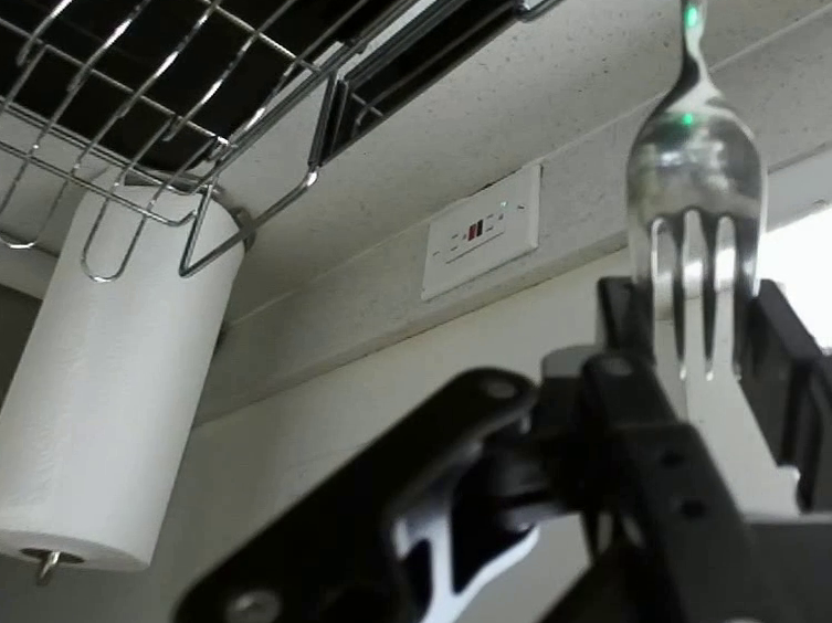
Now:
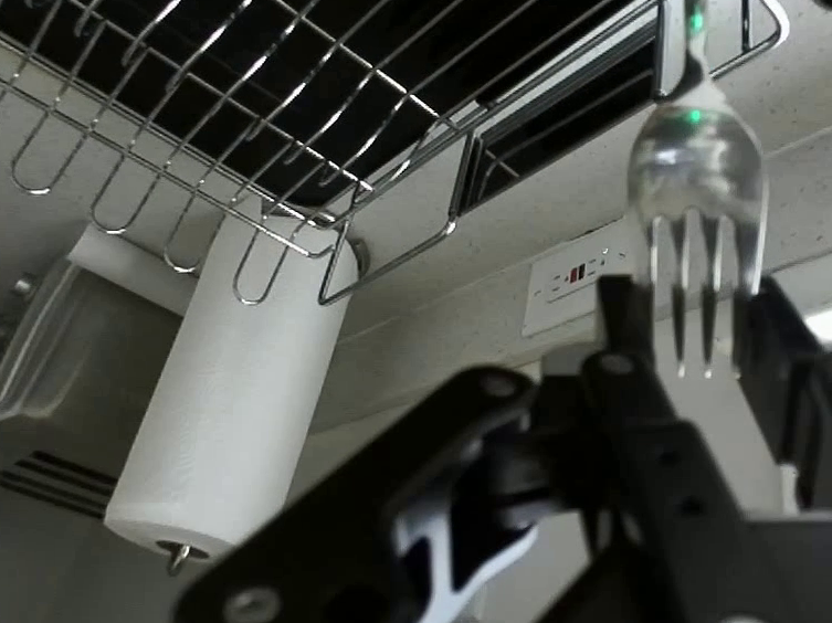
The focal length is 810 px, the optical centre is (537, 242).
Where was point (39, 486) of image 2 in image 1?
out of view
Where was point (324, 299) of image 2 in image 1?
[185, 270]
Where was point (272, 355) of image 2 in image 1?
[142, 337]
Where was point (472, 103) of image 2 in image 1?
[334, 42]
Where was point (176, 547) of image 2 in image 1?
[44, 554]
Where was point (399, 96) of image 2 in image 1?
[246, 35]
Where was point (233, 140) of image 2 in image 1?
[65, 96]
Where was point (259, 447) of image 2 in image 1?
[133, 439]
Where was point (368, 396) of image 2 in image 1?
[265, 376]
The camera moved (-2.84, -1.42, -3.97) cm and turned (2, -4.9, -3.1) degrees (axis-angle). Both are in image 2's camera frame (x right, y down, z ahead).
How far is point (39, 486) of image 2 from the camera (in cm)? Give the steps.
Match in image 1: out of view, so can't triangulate
Depth by eye ≈ 91.6 cm
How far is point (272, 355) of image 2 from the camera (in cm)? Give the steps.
Match in image 1: (142, 337)
Lens distortion: small
Without the rotation = (142, 337) rotated by (-2, 4.9, 3.1) degrees = (218, 343)
Shift in x = 218 - 272 = -54 px
Pixels from centre = 218 - 537 = -319 px
Depth = (focal length · move right - pixels from centre · move ahead) / shift = (810 · (-2.84) - (-319) · (-3.97)) / (-54) = (-2300.4 - 1266.43) / (-54) = -3566.83 / (-54) = 66.1 cm
